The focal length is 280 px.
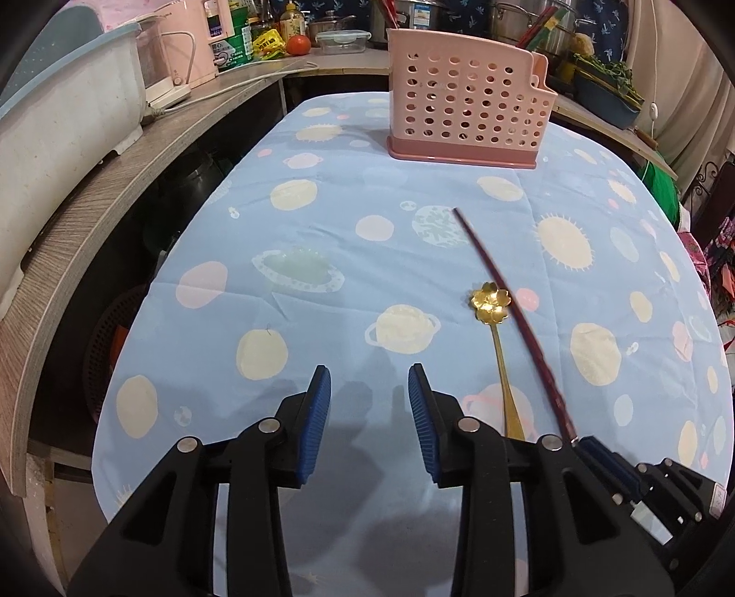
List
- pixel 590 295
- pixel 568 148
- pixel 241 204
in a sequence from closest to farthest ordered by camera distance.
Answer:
1. pixel 590 295
2. pixel 241 204
3. pixel 568 148

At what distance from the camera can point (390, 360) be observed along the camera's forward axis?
15.9 cm

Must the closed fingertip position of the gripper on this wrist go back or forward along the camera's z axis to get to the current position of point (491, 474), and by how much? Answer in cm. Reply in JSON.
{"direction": "back", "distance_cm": 7.5}

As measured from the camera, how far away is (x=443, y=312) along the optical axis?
17.5cm

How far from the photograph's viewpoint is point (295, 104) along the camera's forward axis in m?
0.601

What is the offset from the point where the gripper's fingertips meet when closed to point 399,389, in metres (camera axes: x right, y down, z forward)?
(0.018, 0.016, 0.019)

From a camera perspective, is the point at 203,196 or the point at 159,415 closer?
the point at 159,415

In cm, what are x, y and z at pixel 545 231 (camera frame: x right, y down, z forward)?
(16.0, -6.1, 21.5)

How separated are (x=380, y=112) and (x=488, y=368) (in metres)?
0.384

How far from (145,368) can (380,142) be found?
0.326 meters

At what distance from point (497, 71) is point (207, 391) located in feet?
1.152

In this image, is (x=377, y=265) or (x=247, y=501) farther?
(x=377, y=265)

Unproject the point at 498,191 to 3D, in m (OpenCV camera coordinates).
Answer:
(0.127, -0.105, 0.243)

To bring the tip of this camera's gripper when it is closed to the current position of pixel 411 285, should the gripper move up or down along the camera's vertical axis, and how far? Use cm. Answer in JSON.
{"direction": "up", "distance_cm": 4.3}

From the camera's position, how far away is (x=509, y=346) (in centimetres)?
16.1

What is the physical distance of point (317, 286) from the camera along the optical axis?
0.613 feet

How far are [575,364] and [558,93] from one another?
0.834 meters

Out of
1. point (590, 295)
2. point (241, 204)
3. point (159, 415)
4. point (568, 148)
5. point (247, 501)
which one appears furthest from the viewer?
point (568, 148)

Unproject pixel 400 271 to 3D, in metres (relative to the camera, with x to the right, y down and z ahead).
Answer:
(0.022, -0.018, 0.193)

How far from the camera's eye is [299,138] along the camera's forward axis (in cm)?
31.3

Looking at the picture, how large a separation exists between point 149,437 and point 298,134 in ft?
1.206

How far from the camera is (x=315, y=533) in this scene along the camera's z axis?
10.6cm

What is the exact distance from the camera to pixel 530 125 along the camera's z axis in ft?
0.756

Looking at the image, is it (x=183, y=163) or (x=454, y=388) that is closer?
(x=454, y=388)

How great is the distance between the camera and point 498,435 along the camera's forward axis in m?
0.070

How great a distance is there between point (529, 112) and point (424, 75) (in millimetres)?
124

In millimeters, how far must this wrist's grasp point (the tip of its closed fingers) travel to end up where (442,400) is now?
46
